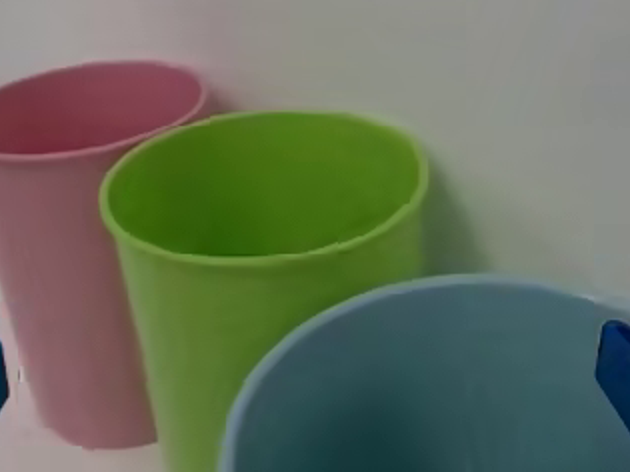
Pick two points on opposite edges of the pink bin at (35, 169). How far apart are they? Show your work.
Physical span ~ 24.0 cm
Edges: (35, 398), (88, 64)
Apparent span = sqrt((88 - 35)**2 + (398 - 64)**2) = 338 px
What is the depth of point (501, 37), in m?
0.364
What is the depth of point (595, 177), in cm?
35.0
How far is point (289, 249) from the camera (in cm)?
49.1
